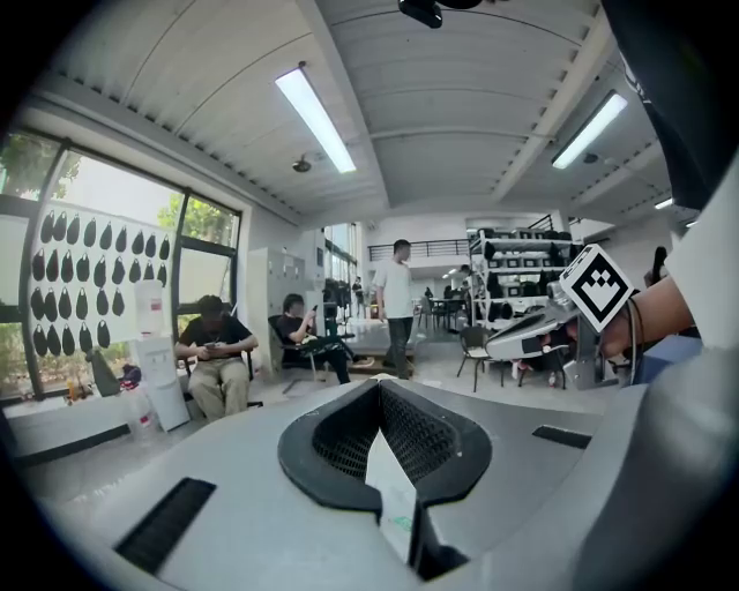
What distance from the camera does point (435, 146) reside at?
1652 millimetres

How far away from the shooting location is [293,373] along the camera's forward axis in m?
2.347

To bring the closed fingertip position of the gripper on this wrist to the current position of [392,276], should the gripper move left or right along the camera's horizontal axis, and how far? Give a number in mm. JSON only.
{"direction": "right", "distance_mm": 219}

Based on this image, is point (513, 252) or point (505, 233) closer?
point (505, 233)

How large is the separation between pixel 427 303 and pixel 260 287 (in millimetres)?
3259

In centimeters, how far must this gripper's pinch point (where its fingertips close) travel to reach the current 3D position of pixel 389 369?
251.3

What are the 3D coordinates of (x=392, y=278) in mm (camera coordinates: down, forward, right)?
(-180, 2108, 227)

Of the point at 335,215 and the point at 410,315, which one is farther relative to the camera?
the point at 335,215

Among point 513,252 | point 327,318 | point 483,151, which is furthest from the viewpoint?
point 327,318

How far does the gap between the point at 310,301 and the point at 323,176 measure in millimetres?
2059

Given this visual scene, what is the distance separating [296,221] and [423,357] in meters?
3.554

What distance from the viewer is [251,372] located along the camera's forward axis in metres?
1.366

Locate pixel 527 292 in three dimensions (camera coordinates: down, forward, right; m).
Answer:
(-0.013, 2.087, 2.265)

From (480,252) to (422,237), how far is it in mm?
3816

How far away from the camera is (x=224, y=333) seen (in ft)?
3.981

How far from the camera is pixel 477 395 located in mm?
1607

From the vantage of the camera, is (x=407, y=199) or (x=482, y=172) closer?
(x=482, y=172)

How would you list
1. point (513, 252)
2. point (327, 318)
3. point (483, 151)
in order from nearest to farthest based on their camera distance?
point (483, 151) < point (513, 252) < point (327, 318)

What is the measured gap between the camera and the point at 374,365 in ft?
8.255

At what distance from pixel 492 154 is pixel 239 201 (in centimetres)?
351.3

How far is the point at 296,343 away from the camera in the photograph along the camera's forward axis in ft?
5.946

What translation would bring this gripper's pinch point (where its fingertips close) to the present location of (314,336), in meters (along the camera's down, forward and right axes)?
(0.457, 1.867, -0.703)

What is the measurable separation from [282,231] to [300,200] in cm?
66.4

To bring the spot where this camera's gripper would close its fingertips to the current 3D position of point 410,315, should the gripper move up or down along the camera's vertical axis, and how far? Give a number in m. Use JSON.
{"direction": "down", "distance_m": 0.223}

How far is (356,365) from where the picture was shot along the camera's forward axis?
2062mm

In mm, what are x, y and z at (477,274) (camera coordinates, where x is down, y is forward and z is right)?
(-307, 2520, 1646)

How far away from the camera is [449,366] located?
2.469 metres
